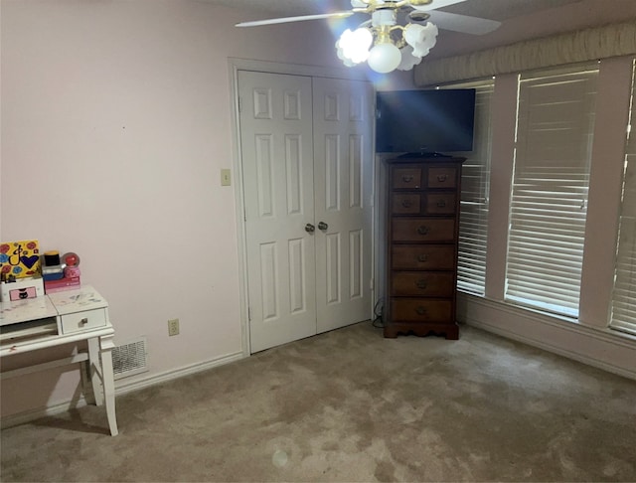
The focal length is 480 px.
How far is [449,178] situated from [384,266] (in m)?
0.96

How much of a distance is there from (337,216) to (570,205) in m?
1.60

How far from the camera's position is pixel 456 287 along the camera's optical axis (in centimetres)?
358

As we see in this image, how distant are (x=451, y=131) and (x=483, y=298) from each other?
51.6 inches

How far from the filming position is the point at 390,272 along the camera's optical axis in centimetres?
354

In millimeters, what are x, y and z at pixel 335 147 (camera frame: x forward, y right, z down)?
(3545, 130, -700)

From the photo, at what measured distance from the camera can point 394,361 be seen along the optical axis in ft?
10.5

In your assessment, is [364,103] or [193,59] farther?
[364,103]

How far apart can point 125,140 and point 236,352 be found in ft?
5.08

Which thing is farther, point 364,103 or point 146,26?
point 364,103

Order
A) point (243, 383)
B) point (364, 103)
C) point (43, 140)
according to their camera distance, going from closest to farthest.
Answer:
point (43, 140), point (243, 383), point (364, 103)

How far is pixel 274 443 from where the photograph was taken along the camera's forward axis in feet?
7.62

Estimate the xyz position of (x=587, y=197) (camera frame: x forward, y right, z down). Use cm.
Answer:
(302, 171, -28)

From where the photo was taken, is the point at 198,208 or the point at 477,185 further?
the point at 477,185

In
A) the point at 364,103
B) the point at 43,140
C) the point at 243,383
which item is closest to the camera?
the point at 43,140

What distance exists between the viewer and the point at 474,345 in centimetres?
343

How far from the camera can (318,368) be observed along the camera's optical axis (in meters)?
3.12

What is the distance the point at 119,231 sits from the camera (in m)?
2.70

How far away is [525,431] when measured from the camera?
2.39 meters

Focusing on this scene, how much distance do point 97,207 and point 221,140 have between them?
0.83 meters

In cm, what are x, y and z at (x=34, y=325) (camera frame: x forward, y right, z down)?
(214, -127, 38)

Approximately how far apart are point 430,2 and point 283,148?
1.77 meters

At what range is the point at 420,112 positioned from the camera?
136 inches
